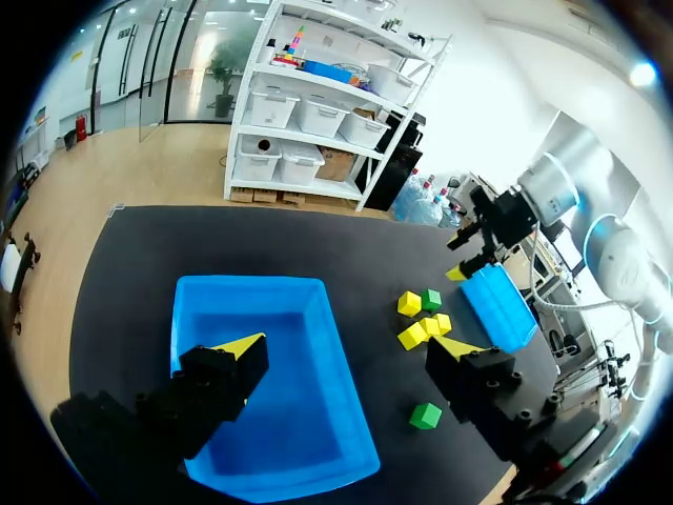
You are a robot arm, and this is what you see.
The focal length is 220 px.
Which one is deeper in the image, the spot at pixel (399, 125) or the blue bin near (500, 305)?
spot at pixel (399, 125)
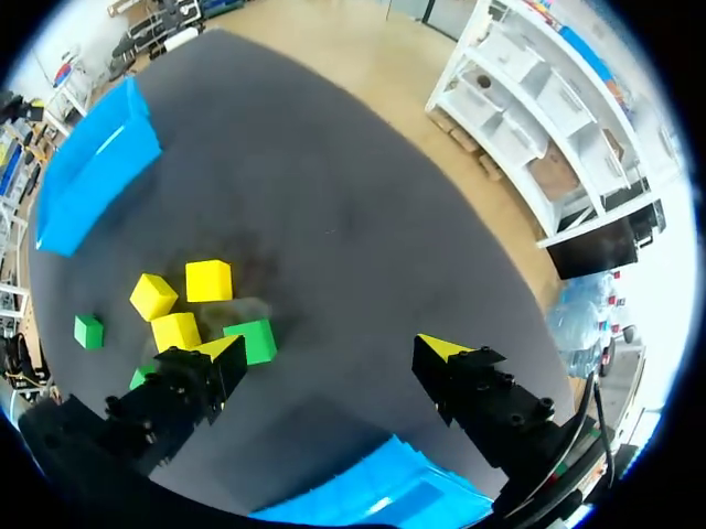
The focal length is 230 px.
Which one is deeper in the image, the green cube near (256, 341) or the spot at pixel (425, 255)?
spot at pixel (425, 255)
